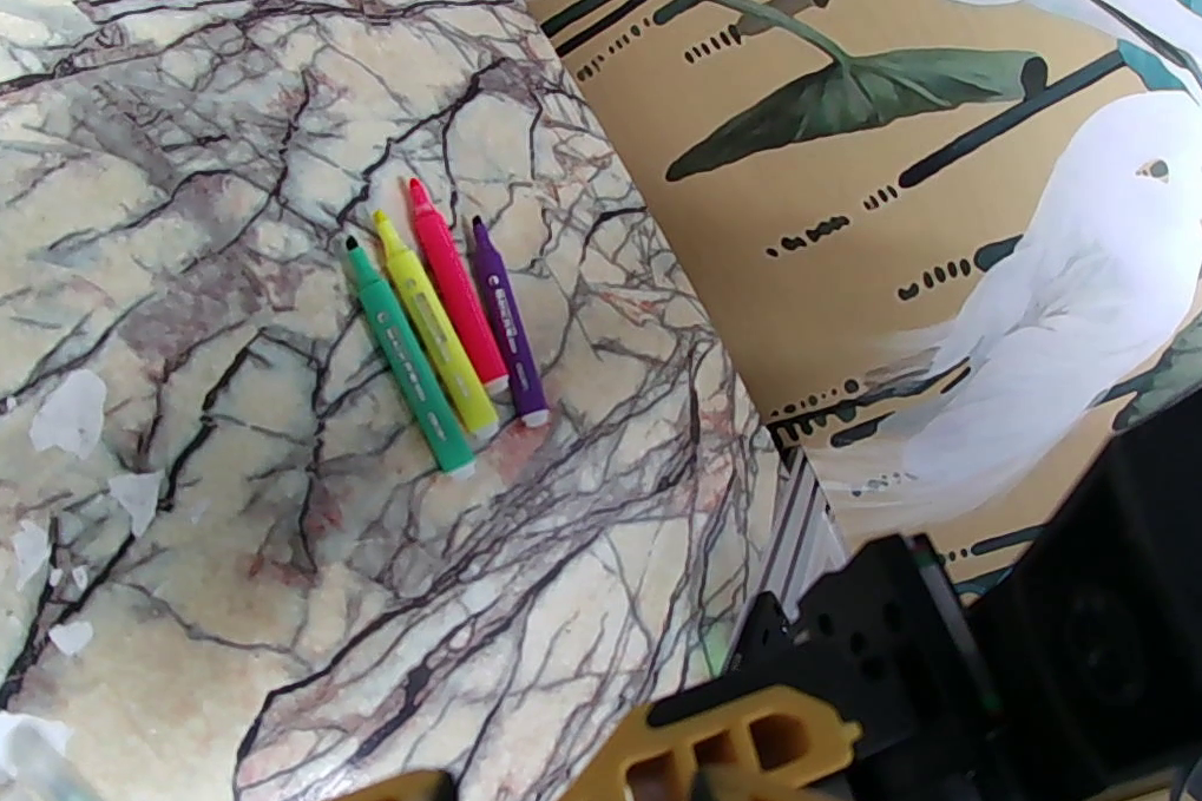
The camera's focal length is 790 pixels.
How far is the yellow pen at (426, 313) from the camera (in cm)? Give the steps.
True size ~ 12.3 cm
Edge pixels: (375, 212), (488, 436)
Apparent size = sqrt((488 - 375)**2 + (436 - 212)**2) = 251 px
Depth = focal length * true size / apparent size = 790 * 12.3 / 251 = 38.7 cm
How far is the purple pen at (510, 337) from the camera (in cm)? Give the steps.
True size ~ 12.1 cm
Edge pixels: (474, 220), (538, 426)
Apparent size = sqrt((538 - 474)**2 + (426 - 220)**2) = 216 px
Depth = focal length * true size / apparent size = 790 * 12.1 / 216 = 44.3 cm
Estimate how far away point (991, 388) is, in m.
0.661
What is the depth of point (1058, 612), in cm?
9.6
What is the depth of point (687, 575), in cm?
50.3
